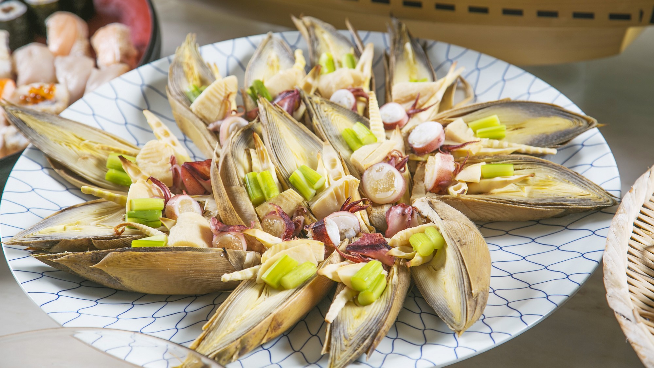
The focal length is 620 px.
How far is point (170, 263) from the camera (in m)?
0.343
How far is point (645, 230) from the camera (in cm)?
33.9
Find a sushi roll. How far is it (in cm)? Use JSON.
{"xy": [41, 97], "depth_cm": 51.8}
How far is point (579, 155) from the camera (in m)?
0.409
